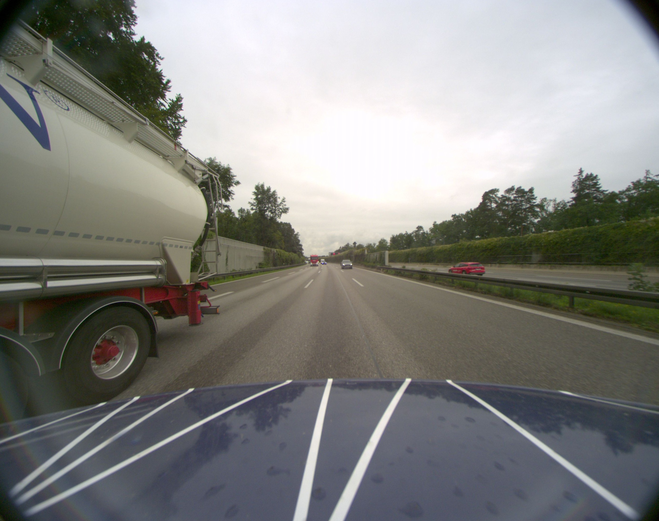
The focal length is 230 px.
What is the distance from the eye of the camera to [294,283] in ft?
58.5

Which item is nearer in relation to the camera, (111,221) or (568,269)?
(111,221)

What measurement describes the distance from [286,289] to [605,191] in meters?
83.8

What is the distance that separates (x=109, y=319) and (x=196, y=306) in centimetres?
194

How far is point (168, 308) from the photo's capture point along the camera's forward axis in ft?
14.9

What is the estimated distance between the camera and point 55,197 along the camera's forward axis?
219 centimetres

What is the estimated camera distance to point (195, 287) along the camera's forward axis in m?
4.90

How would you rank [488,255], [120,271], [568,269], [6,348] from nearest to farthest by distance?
[6,348] → [120,271] → [568,269] → [488,255]

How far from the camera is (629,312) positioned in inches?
185

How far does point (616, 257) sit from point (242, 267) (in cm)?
4010

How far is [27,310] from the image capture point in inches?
79.4

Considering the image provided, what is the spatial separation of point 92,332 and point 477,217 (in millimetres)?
86989

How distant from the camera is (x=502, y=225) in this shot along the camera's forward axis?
7544 centimetres

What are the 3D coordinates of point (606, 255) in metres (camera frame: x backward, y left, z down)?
(-23.01, -27.43, -0.75)

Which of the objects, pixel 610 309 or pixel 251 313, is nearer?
pixel 610 309

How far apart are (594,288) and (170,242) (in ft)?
72.9

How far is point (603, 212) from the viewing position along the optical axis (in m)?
41.5

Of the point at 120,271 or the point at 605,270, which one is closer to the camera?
the point at 120,271

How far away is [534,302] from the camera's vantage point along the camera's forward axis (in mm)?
7200

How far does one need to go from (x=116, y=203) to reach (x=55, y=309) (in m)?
1.32

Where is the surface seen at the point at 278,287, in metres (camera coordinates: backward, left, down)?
(-15.57, 3.56, 1.62)

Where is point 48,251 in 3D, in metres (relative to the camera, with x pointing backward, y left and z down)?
(-2.26, 2.75, -0.11)

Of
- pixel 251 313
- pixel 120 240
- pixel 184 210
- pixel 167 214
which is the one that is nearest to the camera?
pixel 120 240
